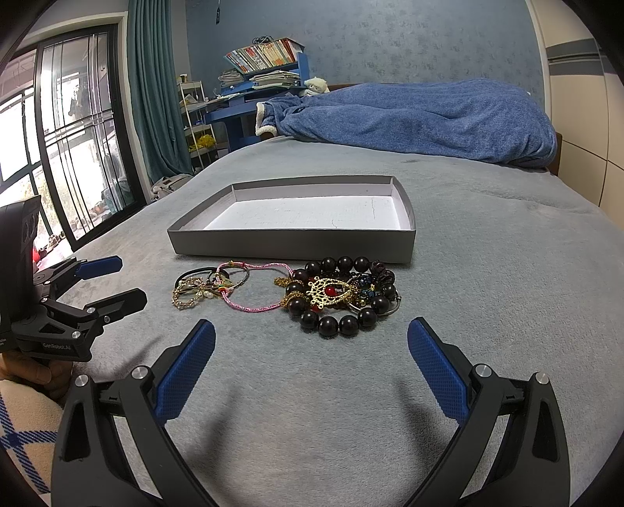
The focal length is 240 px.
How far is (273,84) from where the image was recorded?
111.8 cm

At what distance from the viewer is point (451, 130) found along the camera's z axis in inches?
29.01

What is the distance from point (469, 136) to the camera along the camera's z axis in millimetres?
691

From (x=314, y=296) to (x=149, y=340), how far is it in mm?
152

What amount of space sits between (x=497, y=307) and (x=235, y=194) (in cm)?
43.5

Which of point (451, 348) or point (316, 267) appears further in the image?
point (316, 267)

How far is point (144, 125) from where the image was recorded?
1.402 metres

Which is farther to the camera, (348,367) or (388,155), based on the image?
(388,155)

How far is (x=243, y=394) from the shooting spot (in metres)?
0.129

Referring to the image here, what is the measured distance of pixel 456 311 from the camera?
6.48 inches

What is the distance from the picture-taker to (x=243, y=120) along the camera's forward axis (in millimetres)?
1848

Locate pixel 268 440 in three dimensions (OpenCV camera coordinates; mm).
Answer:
(-23, 102, 102)

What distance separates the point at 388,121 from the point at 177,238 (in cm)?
92.0

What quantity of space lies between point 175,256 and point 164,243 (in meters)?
0.060

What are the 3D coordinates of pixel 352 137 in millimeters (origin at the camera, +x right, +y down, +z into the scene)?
(182, -503, 920)

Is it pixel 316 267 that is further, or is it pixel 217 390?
pixel 316 267

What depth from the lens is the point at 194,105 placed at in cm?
172.4

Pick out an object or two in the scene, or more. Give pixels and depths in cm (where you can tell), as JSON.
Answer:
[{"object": "dark bead bracelet", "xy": [343, 321]}, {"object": "rumpled blue blanket", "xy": [429, 116], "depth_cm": 77.7}, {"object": "pink cord bracelet", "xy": [254, 307]}, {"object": "shallow grey box", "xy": [288, 242], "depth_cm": 23.5}, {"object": "gold pendant", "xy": [330, 293], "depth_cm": 18.9}, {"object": "checked sleeve", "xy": [23, 421]}]
